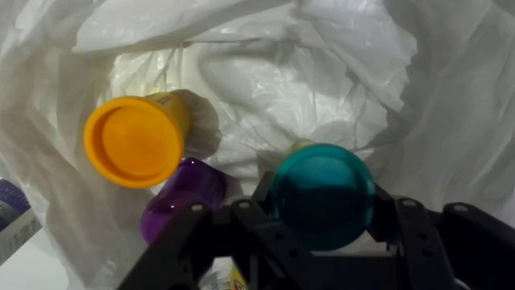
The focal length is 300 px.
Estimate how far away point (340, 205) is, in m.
0.144
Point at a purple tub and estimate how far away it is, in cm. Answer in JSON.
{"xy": [197, 179], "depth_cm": 19.6}
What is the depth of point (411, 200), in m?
0.128
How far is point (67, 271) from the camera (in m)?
0.163
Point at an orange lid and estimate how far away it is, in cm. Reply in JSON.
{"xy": [134, 139], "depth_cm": 16.0}
